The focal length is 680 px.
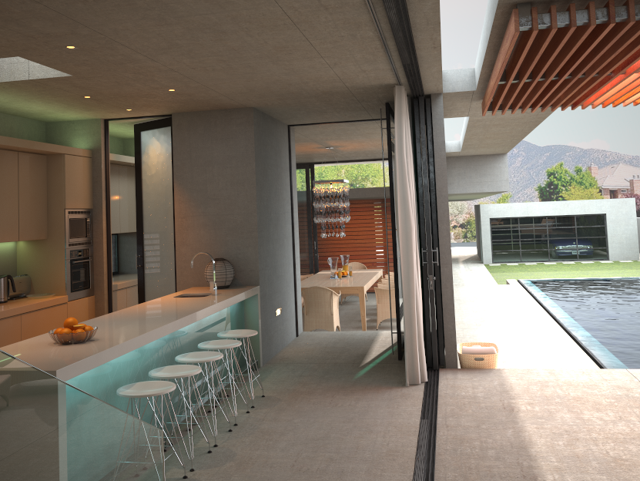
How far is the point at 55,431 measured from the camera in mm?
1437

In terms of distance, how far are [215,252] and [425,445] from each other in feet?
12.1

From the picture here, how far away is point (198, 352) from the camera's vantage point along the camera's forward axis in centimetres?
558

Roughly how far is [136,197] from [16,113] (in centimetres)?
183

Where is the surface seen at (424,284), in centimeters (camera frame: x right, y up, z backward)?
(113, -47, -746)

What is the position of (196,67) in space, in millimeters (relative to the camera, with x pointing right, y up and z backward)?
(-1029, 1439, -5549)

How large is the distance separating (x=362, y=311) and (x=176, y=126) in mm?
4835

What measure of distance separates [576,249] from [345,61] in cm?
2847

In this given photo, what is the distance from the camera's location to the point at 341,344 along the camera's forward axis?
8.92m

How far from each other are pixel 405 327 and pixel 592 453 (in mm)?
2212

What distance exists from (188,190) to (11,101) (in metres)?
2.16

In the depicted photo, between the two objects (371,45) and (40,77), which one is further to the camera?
(40,77)

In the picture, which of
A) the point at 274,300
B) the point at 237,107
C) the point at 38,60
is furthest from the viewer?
the point at 274,300

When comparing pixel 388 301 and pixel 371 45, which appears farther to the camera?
pixel 388 301

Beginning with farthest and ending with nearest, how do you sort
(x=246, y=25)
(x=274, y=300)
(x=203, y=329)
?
(x=274, y=300), (x=203, y=329), (x=246, y=25)

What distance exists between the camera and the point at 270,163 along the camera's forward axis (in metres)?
8.48

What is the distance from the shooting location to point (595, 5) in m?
4.27

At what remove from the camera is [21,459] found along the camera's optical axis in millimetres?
1325

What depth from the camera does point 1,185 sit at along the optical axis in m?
6.82

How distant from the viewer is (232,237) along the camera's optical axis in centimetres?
787

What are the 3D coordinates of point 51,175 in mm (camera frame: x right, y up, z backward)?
(-3024, 731, -7599)

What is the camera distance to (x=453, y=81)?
24.0 ft

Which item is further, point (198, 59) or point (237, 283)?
point (237, 283)
